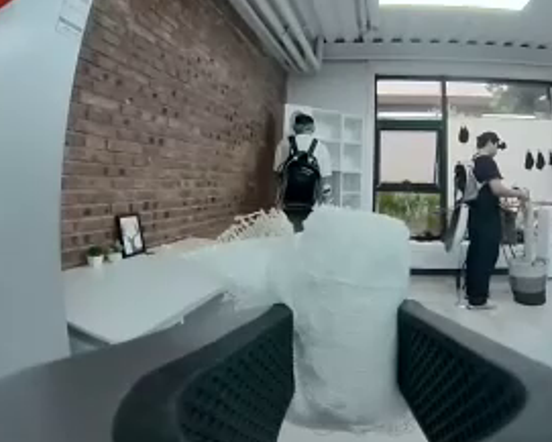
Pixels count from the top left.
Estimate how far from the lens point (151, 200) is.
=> Maybe 168.7 cm.
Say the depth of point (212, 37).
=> Maybe 197.4 cm.
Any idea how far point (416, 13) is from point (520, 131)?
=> They're about 217.4 cm apart.
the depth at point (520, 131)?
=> It's 310.1 cm away.
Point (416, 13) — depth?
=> 241.7 cm or so.
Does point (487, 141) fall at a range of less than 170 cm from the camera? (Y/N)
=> N
